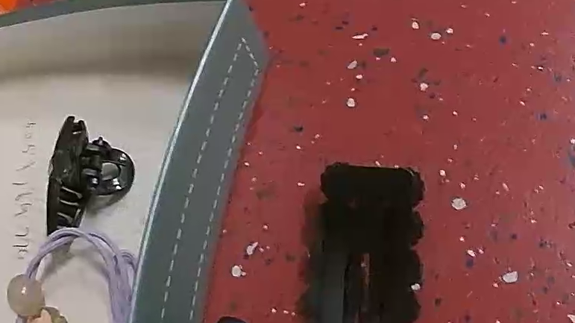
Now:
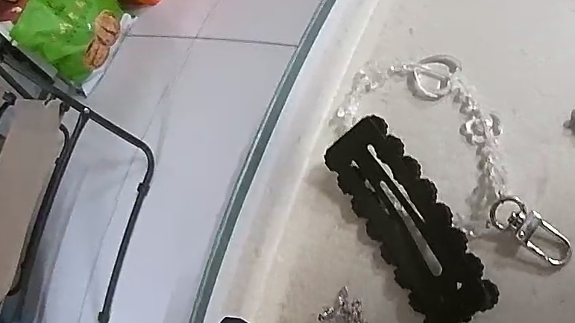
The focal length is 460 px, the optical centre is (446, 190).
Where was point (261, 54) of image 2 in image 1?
hidden
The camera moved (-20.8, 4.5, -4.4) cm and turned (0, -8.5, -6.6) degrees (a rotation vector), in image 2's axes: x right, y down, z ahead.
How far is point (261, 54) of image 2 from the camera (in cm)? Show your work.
Match in image 1: hidden, so can't triangulate
Estimated depth ≈ 91.6 cm
